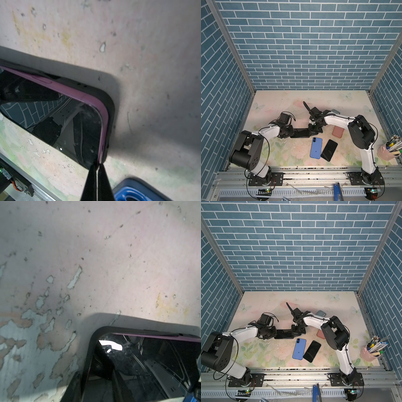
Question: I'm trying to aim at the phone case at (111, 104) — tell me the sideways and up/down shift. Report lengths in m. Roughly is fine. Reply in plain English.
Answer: The end effector points straight at the phone case at (111, 104) after shifting 0.01 metres to the right and 0.06 metres up.

